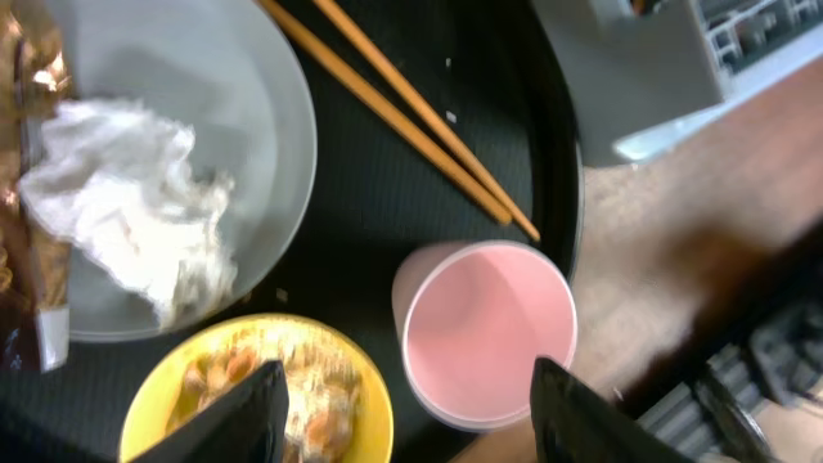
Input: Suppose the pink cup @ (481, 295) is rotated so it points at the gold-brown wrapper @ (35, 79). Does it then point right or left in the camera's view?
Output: Left
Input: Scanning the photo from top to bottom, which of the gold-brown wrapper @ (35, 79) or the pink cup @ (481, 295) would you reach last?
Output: The pink cup
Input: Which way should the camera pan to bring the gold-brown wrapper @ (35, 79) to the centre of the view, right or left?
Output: Left
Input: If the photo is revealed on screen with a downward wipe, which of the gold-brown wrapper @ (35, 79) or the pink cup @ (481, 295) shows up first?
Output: The gold-brown wrapper
